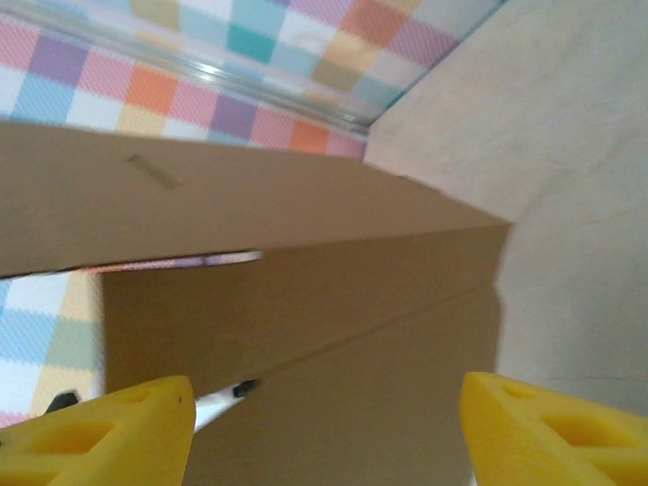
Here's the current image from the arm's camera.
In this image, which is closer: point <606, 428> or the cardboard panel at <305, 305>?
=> point <606, 428>
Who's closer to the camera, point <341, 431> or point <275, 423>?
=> point <275, 423>
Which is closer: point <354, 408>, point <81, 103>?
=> point <354, 408>
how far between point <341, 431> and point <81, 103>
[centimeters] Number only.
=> 86
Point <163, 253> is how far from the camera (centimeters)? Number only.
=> 9
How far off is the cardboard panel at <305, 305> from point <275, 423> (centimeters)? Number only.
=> 4
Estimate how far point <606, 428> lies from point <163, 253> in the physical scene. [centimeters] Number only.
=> 9
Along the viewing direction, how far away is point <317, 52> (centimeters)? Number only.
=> 73
